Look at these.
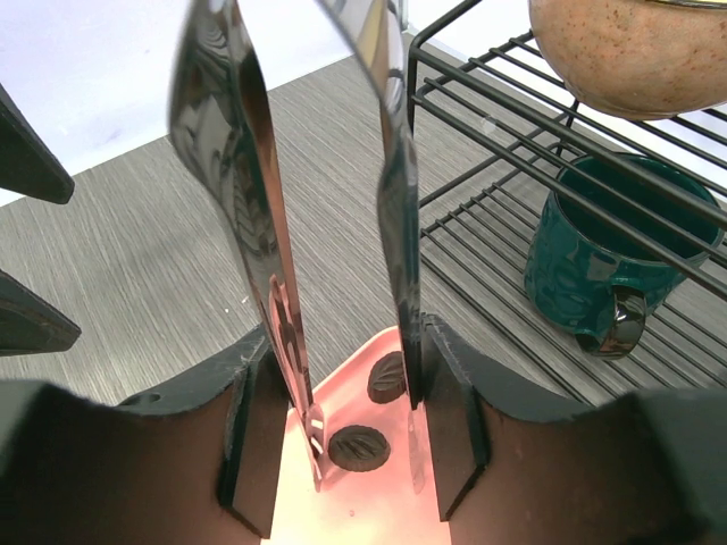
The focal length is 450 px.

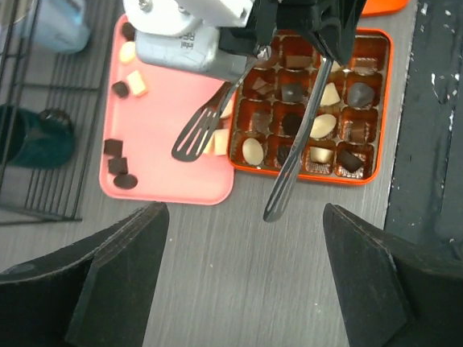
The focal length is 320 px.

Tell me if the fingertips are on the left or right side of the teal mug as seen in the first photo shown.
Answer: left
